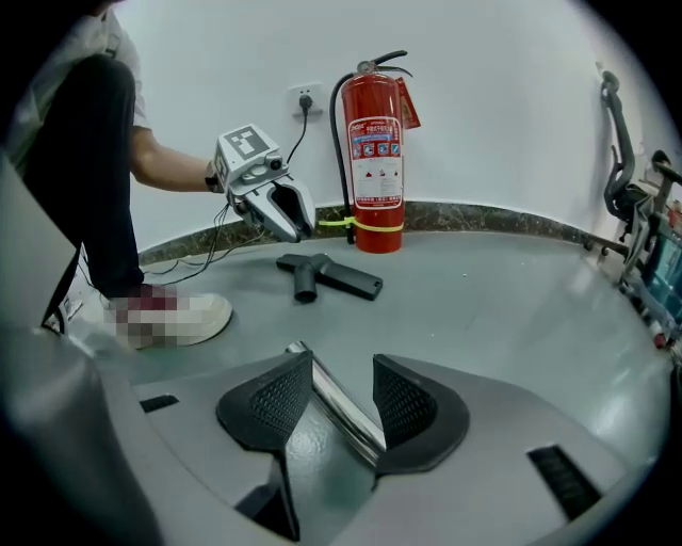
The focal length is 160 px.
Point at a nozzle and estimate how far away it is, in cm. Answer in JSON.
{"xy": [331, 278], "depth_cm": 30.0}
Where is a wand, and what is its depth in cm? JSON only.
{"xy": [341, 406], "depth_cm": 12.8}
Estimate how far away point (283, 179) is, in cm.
23.8
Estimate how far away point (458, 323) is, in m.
0.214
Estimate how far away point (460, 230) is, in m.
0.492
